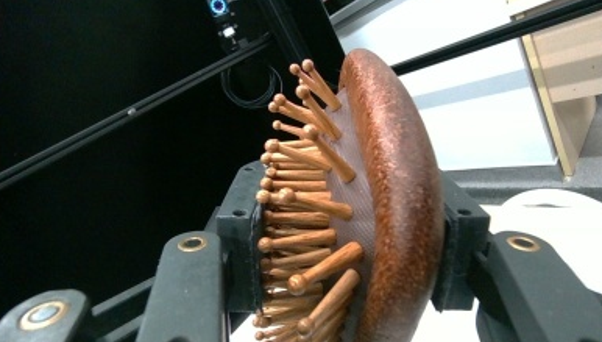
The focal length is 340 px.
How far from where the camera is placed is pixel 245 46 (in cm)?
138.0

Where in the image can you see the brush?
[390, 195]

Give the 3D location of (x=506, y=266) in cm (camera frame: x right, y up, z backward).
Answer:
(4.2, -1.9, -6.8)

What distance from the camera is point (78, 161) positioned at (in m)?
1.069

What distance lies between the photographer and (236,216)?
82 millimetres

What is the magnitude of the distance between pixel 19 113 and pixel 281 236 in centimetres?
122.8

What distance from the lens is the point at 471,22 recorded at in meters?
1.181

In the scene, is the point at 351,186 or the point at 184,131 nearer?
the point at 351,186

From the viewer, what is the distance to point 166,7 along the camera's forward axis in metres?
1.223

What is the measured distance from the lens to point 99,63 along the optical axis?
1101 mm

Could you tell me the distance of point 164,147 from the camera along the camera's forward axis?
124.0cm

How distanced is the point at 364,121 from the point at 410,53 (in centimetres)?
146.7

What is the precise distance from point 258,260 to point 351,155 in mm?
37

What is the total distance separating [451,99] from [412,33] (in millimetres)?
317

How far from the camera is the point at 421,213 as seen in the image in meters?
0.065

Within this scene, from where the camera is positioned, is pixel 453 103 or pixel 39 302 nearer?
pixel 39 302

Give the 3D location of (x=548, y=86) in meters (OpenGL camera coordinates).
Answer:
(0.883, 0.301, -1.181)

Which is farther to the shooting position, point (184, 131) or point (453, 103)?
point (453, 103)
